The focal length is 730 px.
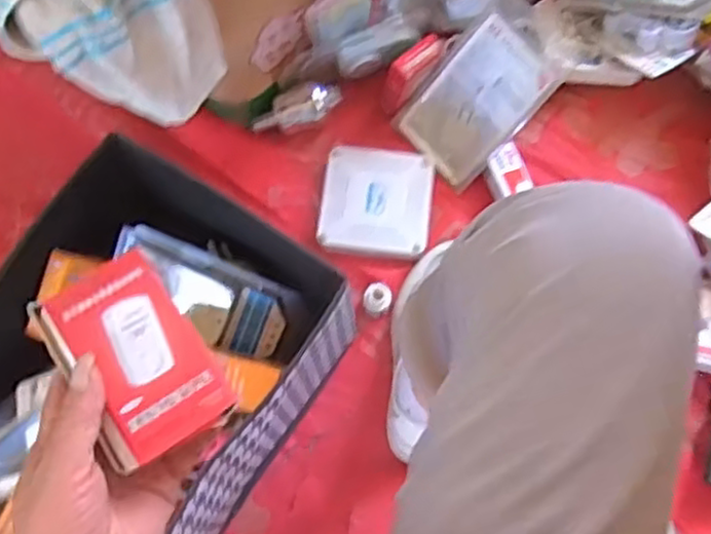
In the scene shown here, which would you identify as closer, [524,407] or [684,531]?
[524,407]

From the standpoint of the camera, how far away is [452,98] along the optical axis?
860mm

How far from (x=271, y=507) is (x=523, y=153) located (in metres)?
0.50

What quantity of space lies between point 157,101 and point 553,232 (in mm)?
442

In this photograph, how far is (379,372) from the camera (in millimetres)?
800

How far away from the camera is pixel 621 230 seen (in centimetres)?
36.1

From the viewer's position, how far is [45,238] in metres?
0.71

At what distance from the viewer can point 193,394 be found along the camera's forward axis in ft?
1.24

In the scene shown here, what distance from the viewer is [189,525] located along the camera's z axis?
24.24 inches

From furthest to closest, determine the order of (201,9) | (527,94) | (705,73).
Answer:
1. (705,73)
2. (527,94)
3. (201,9)

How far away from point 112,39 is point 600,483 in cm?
50.3

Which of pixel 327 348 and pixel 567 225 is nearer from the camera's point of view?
pixel 567 225

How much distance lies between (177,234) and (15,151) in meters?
0.33

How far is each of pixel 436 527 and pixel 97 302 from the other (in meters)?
0.21

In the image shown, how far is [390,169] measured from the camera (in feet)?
2.86

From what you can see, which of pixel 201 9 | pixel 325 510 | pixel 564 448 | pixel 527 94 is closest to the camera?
pixel 564 448

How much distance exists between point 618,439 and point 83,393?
0.839 feet

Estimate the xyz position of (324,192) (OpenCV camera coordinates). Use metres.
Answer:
(-0.037, -0.088, 0.864)

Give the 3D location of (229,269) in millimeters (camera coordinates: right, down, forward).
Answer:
(-128, 3, 744)

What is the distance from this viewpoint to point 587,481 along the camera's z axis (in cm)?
33.0

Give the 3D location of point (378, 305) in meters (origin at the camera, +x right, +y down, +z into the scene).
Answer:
(0.026, 0.043, 0.811)

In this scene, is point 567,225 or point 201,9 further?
point 201,9

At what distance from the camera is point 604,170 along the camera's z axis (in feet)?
3.00
